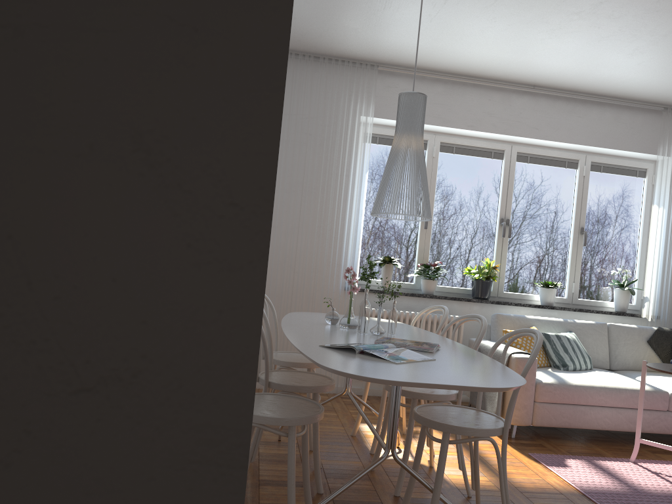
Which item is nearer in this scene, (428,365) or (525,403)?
(428,365)

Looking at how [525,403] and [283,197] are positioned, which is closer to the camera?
[525,403]

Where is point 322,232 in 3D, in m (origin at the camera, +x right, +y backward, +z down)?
(-0.12, -4.99, -0.25)

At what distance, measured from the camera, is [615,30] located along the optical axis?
4.00 m

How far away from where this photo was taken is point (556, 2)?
12.1 ft

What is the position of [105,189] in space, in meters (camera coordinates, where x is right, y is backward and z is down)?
(-0.13, -0.32, -0.04)

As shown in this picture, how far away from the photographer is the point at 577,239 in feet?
18.5

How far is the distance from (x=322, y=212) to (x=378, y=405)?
5.54 ft

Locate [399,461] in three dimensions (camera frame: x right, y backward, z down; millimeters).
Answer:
(264, -2402, 824)

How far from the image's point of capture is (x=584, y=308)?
5.49 meters

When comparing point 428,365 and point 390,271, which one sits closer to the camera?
point 428,365

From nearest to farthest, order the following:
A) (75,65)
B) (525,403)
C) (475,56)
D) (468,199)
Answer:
(75,65)
(525,403)
(475,56)
(468,199)

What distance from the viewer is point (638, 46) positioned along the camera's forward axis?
13.9 ft

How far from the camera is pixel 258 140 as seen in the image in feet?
1.08

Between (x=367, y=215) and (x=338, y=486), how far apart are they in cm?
292

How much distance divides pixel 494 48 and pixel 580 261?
2295mm

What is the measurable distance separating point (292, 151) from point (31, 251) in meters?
4.74

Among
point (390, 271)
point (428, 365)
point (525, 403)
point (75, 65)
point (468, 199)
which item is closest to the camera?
point (75, 65)

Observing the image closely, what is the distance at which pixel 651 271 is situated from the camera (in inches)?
214

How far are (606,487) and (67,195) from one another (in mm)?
3668

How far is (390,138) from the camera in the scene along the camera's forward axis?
17.7 ft

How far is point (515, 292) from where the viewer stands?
559 centimetres

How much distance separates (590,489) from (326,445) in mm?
1527
